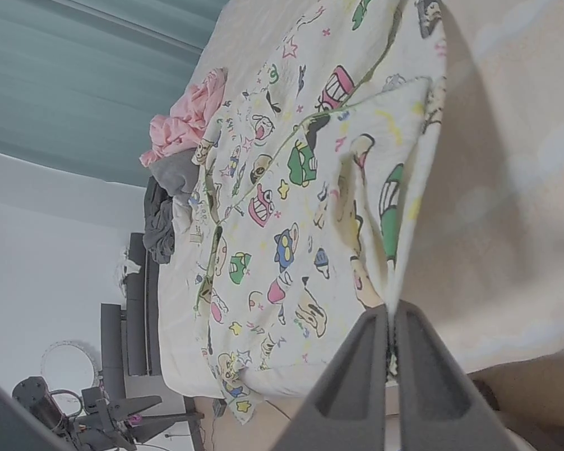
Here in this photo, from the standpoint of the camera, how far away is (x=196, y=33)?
1.56m

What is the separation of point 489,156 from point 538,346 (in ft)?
0.35

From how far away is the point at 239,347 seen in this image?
37.4 centimetres

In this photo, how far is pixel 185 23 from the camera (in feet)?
4.90

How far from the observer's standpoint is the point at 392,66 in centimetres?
18.5

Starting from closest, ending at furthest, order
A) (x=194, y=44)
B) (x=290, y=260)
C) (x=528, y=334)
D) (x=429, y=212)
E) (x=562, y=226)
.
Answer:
(x=562, y=226), (x=528, y=334), (x=429, y=212), (x=290, y=260), (x=194, y=44)

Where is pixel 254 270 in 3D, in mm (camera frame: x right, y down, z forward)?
(-34, 53, 362)

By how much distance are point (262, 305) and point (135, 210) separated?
109.53 inches

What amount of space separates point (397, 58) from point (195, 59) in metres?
1.91

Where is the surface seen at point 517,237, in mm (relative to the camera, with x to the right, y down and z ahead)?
(106, 11, 106)

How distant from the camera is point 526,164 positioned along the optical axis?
101 mm

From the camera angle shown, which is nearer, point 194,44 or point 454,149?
point 454,149

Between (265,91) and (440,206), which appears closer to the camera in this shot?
(440,206)

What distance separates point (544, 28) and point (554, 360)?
56.1 centimetres

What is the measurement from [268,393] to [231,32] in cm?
91.5

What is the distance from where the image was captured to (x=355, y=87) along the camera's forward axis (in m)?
0.21

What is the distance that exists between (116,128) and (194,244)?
1.95 metres

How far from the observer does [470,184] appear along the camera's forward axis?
128mm

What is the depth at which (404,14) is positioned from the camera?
0.575ft

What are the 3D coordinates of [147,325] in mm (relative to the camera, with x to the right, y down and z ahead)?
(-1126, 832, 2429)

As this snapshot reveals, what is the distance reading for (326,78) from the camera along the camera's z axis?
0.763 feet

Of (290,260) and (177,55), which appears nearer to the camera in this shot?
(290,260)

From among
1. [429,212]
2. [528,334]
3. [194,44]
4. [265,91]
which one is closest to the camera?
[528,334]
